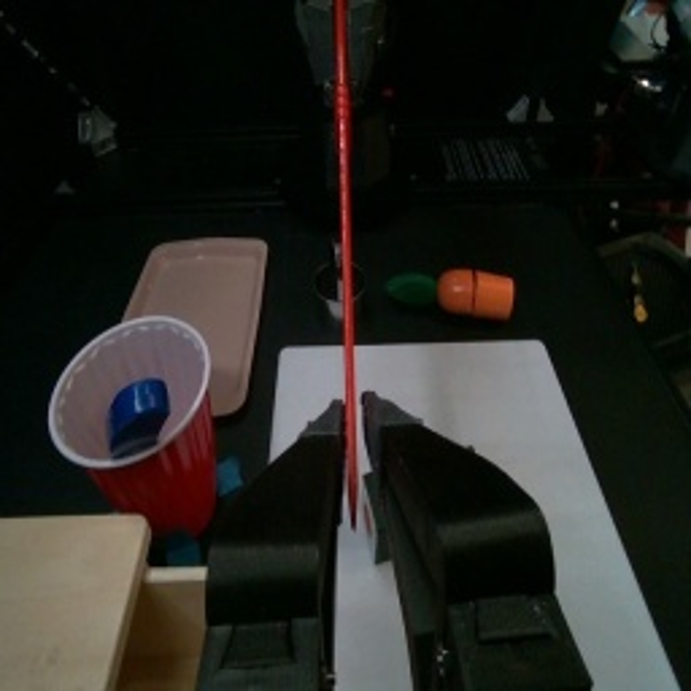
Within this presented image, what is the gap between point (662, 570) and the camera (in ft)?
0.90

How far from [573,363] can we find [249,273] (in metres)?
0.34

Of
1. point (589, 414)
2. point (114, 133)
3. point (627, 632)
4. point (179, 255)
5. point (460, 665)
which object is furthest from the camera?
point (114, 133)

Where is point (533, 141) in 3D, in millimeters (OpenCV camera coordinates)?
(290, -241, 646)

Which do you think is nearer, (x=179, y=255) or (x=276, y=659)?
(x=276, y=659)

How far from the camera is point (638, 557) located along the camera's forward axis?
0.28 meters

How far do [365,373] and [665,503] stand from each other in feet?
0.79

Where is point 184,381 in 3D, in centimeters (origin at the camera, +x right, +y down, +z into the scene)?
(-10.8, 1.7, 27.7)

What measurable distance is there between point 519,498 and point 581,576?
248mm

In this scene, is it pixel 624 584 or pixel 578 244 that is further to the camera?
pixel 578 244

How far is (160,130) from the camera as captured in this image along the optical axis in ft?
2.21

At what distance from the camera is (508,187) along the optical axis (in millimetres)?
556

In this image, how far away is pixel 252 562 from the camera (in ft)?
0.23

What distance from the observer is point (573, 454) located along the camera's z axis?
0.33 metres

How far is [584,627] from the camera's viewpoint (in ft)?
0.83

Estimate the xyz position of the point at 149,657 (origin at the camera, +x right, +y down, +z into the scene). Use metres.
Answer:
(-0.114, 0.134, 0.237)

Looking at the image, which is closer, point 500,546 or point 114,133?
point 500,546

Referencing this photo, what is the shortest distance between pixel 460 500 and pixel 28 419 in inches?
16.50

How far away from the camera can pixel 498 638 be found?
0.07m

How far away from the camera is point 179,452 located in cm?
22.9

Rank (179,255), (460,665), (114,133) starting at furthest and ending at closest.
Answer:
(114,133), (179,255), (460,665)

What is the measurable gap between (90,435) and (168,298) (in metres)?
0.21

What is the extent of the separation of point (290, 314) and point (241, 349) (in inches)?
2.44
